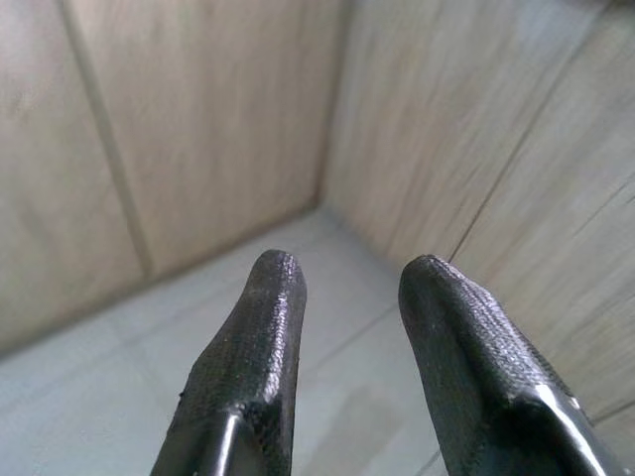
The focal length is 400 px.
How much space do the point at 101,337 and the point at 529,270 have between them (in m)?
0.868

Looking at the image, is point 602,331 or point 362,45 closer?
point 602,331

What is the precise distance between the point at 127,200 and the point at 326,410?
0.552m

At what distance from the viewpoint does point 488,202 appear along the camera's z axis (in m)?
0.754

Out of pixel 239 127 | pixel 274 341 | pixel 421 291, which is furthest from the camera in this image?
pixel 239 127

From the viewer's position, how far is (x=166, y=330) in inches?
33.93

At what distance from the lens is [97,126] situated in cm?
60.8

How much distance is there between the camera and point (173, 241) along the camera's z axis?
88.0 centimetres

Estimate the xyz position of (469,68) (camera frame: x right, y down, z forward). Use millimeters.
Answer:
(254, -272, 664)

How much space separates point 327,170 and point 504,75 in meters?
0.526

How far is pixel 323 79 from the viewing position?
2.855 ft

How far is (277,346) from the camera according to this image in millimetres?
66

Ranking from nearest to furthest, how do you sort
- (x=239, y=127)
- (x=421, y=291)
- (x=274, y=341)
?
(x=274, y=341), (x=421, y=291), (x=239, y=127)

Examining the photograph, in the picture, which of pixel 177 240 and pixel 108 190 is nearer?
pixel 108 190

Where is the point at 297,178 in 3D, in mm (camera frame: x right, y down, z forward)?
(-47, -139, 1016)

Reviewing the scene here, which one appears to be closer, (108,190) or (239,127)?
(108,190)

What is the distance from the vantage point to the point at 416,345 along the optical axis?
0.299ft

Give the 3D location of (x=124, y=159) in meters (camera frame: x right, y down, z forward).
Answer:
(-0.319, -0.124, 0.672)

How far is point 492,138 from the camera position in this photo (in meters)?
0.688

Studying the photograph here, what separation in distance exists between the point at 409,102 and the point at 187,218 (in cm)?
51.6

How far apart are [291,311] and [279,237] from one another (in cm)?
99.3

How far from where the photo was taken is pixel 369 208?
1021 mm

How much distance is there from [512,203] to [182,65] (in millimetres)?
604
